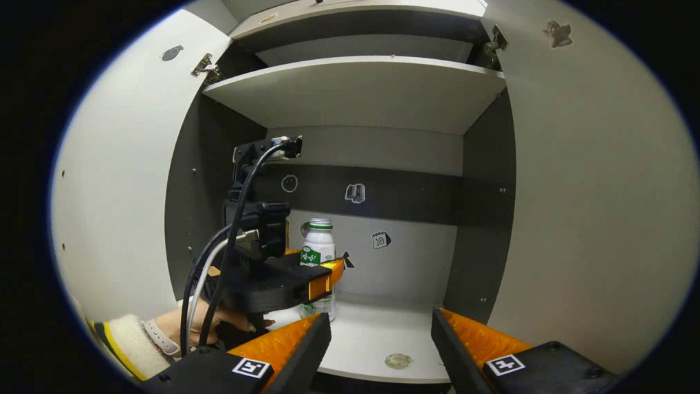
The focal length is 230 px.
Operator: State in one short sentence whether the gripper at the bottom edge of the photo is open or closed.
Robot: The gripper is open.
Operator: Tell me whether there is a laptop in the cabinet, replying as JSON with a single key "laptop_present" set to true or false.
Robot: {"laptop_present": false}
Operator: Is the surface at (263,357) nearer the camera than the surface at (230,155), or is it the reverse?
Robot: surface at (263,357)
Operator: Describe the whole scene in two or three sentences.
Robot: A fisheye view looks into an open cabinet with white doors, pale shelves and dark side panels. A white bottle with a green label stands inside, next to a black and orange gripper device with cables and a person's hand at the left. Several small stickers are scattered over the doors and back panel, and two more black and orange jaws reach in from the bottom edge.
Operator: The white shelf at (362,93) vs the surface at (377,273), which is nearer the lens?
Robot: white shelf at (362,93)
